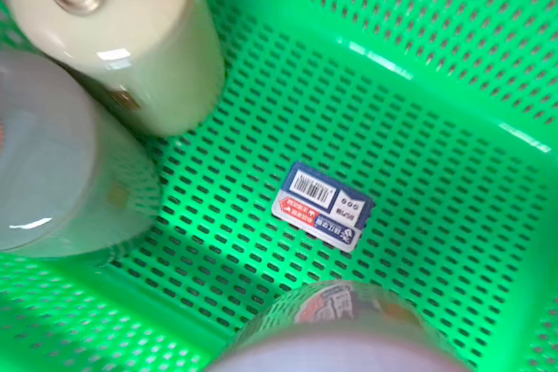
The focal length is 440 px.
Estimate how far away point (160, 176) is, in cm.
26.9
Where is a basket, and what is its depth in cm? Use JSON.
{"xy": [544, 112], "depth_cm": 26.2}
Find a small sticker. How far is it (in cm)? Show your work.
Location: (321, 205)
Endpoints: (281, 186), (364, 227)
Size in pixels = sqrt((364 - 281)^2 + (227 - 186)^2) = 93 px
True size ≈ 5.6 cm
Depth = focal length * true size / size in pixels = 440 * 5.6 / 93 = 26.5 cm
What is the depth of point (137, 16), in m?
0.190
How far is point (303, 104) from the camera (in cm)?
28.1
